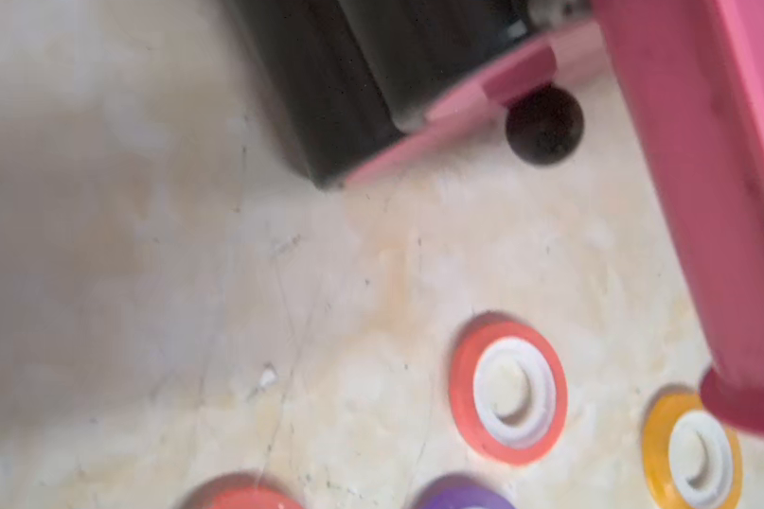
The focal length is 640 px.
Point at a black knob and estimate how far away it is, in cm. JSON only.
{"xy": [545, 123], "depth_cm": 24.8}
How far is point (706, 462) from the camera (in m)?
0.294
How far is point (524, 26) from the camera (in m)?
0.138
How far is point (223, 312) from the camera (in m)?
0.218
